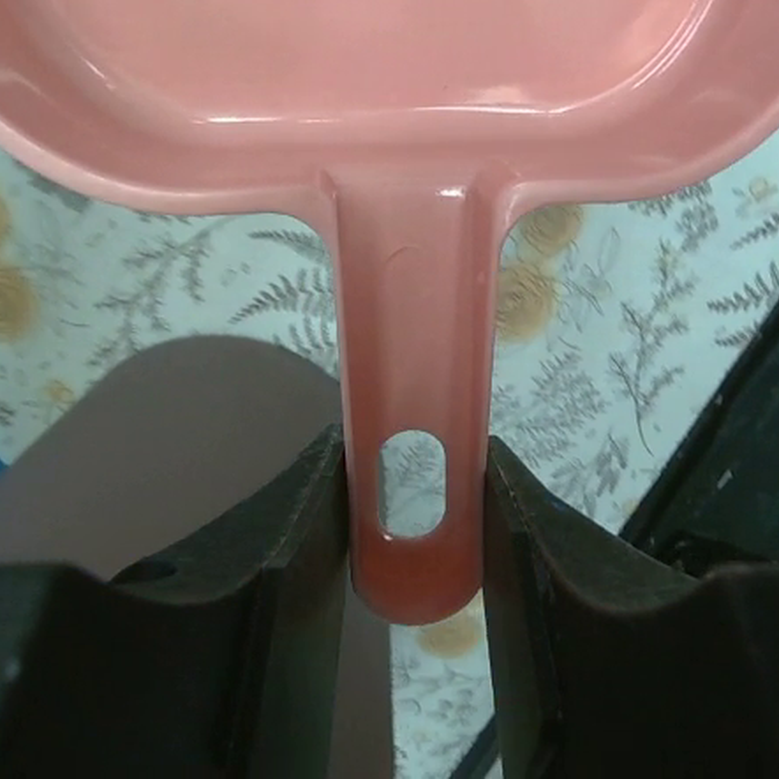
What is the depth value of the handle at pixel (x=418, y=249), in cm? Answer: 11 cm
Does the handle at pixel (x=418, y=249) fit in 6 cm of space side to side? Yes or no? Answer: yes
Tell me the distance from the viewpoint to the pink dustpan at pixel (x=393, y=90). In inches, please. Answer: 5 in
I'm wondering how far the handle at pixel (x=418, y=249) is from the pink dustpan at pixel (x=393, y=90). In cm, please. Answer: 3 cm
